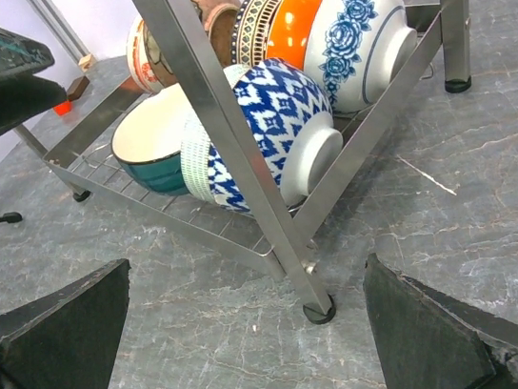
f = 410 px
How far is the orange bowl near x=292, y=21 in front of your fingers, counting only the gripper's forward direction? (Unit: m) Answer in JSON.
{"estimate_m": 0.233}

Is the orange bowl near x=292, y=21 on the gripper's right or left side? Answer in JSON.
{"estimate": "right"}

